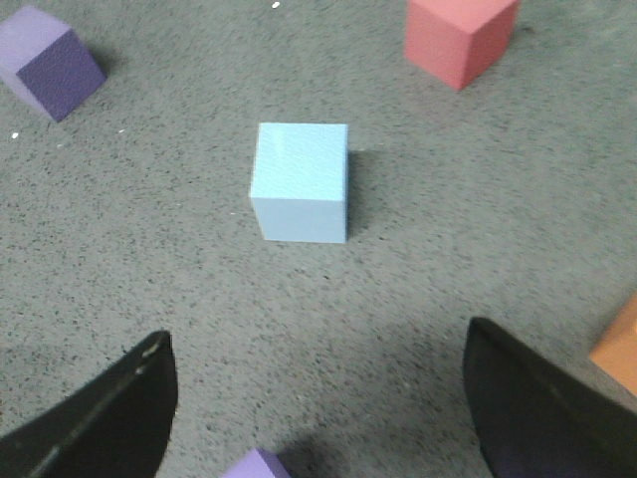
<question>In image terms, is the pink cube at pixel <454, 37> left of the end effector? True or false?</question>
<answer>False</answer>
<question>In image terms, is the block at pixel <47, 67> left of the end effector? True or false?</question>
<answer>True</answer>
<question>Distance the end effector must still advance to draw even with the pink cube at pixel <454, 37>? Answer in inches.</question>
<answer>Around 12.0 in</answer>
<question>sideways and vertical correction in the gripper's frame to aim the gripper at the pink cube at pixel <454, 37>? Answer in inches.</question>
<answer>4.0 in right and 2.9 in up</answer>
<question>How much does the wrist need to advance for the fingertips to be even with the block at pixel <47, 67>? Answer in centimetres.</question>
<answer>Around 31.9 cm</answer>
